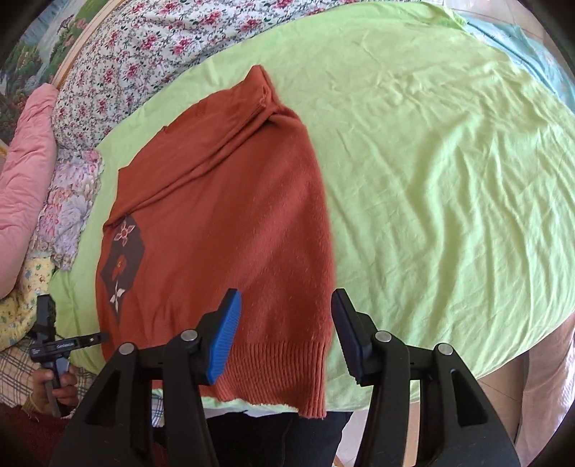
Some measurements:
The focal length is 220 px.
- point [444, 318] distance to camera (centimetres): 11
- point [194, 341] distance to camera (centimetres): 7
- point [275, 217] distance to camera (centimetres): 19
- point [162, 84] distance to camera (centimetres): 45
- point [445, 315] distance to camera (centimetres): 11
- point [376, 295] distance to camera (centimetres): 14
